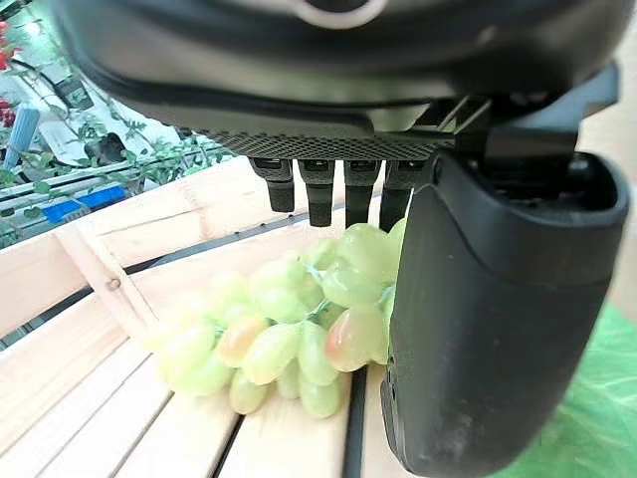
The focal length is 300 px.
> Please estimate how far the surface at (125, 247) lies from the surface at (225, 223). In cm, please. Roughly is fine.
Approximately 12 cm
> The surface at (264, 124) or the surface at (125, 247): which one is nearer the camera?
The surface at (264, 124)
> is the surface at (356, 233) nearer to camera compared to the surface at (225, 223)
Yes
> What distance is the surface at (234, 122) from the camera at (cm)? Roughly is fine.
Approximately 7 cm
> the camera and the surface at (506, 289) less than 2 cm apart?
No
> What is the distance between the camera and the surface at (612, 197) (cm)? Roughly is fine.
Approximately 5 cm
